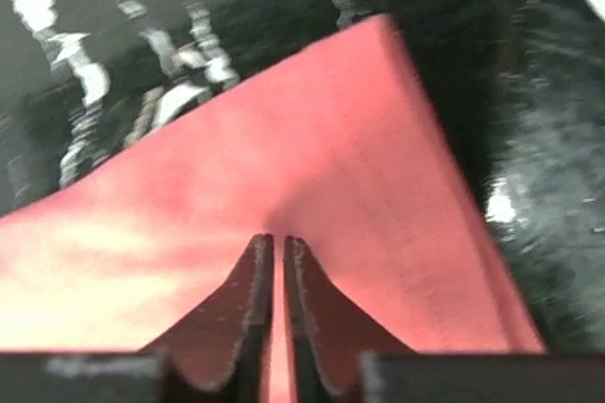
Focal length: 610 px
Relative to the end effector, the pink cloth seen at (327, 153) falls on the right.
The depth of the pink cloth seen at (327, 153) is 14.7 centimeters.
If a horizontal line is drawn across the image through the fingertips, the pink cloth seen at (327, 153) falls above it.
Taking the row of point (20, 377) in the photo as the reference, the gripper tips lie above it.
